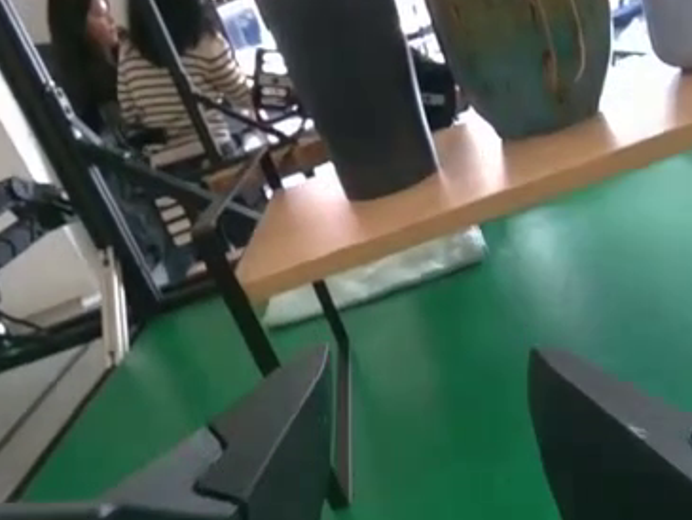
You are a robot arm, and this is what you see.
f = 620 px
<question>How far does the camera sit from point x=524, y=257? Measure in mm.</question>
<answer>about 559 millimeters</answer>
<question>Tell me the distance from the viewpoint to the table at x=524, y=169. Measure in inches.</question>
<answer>about 11.8 inches</answer>
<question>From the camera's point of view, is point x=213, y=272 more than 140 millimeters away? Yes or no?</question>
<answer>yes</answer>
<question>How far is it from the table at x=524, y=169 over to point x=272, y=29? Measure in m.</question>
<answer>about 0.159 meters</answer>
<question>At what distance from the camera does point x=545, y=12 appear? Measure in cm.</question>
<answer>about 30.7 centimeters</answer>
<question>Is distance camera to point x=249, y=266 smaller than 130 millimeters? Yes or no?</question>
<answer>no</answer>
